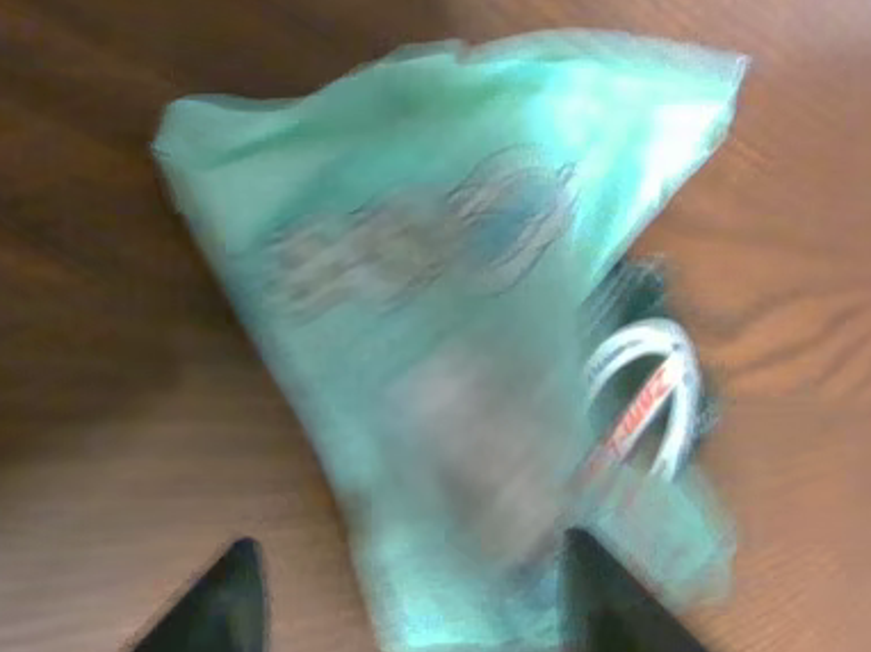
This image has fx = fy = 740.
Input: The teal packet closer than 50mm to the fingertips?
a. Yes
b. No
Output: b
